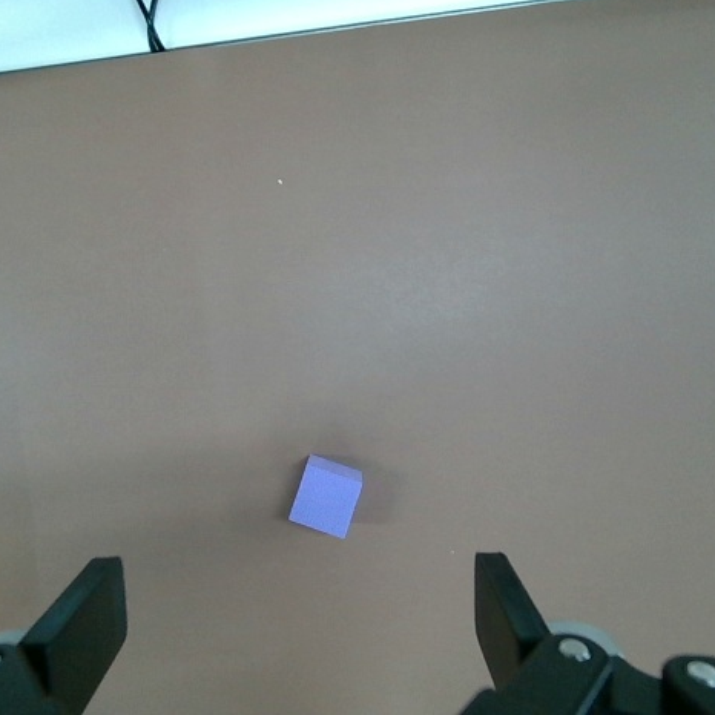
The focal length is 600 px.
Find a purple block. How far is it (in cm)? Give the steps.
Pixel: (330, 485)
Endpoints: (316, 530), (338, 464)
Apparent size = √((338 - 316)² + (530 - 464)²) = 70 px
Real size ≈ 6.8 cm
Depth = focal length × real size / apparent size = 600 × 6.8 / 70 = 58.3 cm
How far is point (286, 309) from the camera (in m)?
0.66
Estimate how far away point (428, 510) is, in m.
0.65
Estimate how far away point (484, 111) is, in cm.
65.1
